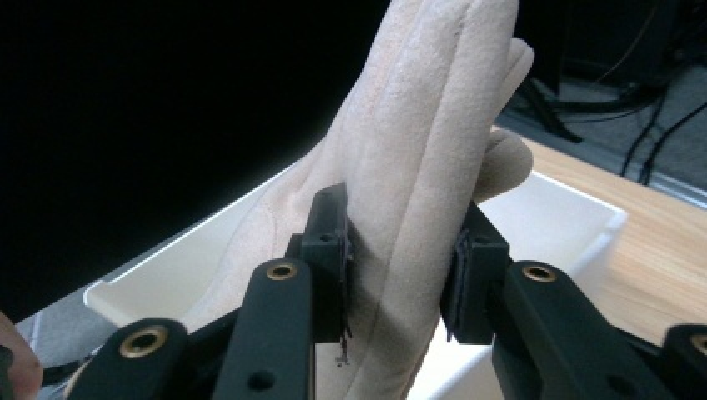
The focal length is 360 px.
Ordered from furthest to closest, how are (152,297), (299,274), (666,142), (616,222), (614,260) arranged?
(666,142)
(614,260)
(152,297)
(616,222)
(299,274)

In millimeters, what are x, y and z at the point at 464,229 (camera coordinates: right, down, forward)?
(25, 7, 81)

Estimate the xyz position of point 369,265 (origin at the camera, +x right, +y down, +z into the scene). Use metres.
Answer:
(0.004, 0.015, 0.085)

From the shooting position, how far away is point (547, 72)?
124.8cm

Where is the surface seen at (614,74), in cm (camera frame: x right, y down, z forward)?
(96.6, -46.4, 132.8)

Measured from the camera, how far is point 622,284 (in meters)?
0.304

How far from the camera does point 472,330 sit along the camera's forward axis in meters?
0.080

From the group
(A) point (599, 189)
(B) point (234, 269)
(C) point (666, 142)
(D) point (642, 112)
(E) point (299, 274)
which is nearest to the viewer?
(E) point (299, 274)

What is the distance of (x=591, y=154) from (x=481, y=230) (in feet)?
4.555

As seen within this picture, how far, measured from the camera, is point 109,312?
271mm

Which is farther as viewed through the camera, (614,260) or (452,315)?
(614,260)

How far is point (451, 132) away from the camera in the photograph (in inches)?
2.91

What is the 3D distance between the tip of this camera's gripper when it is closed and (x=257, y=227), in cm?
4.7

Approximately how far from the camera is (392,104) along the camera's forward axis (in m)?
0.078

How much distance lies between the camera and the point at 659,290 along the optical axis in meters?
0.293

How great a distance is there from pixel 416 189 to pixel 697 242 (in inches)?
14.59

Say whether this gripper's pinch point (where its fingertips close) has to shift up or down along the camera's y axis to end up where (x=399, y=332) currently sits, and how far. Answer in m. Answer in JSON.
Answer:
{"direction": "down", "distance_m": 0.025}

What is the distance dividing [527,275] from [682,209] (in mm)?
385

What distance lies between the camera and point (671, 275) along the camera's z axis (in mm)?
299

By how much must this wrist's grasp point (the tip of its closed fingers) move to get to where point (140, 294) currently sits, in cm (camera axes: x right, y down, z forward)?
(-17.9, 6.9, 17.7)

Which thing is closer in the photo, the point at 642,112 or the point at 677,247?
the point at 677,247

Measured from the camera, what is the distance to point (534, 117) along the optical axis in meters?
1.375

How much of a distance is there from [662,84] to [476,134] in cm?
163.9

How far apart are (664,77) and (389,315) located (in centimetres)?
165.4

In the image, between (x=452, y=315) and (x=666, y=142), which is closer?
(x=452, y=315)

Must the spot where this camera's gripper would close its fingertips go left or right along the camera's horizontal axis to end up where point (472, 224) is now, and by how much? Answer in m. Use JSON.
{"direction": "right", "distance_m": 0.018}

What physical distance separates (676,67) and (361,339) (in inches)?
66.16
